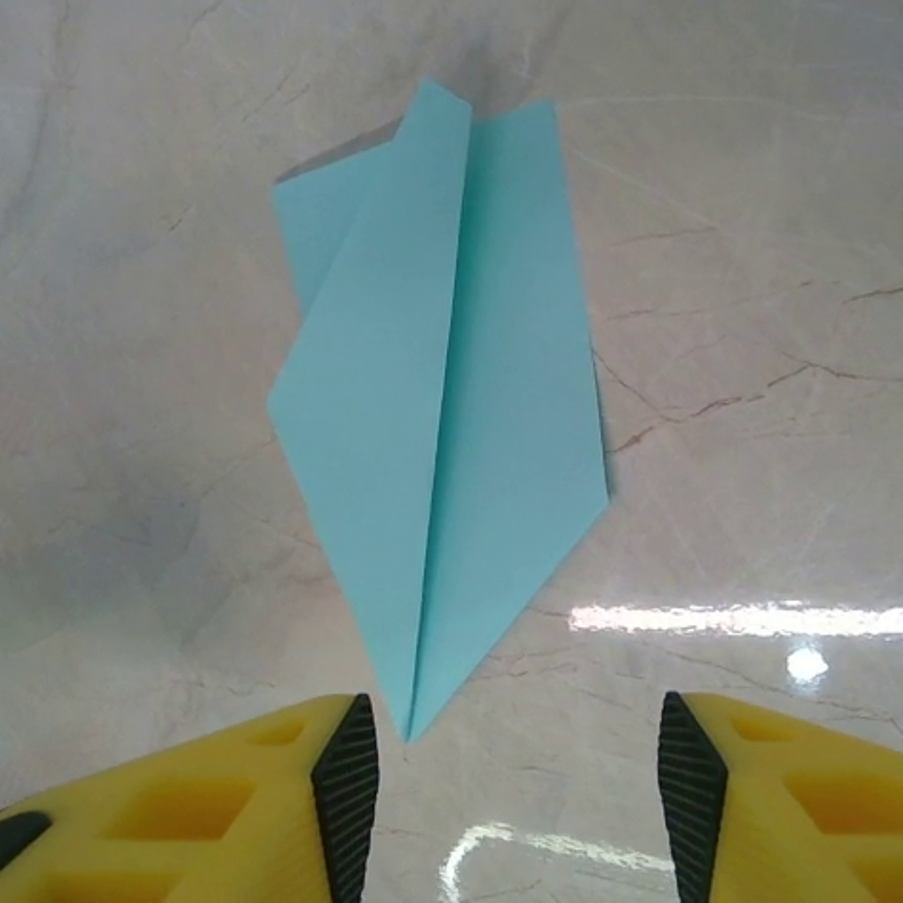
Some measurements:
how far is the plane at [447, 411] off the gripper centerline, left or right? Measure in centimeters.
1.8 centimetres left
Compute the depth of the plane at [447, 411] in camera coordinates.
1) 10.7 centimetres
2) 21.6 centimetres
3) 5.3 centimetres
2)
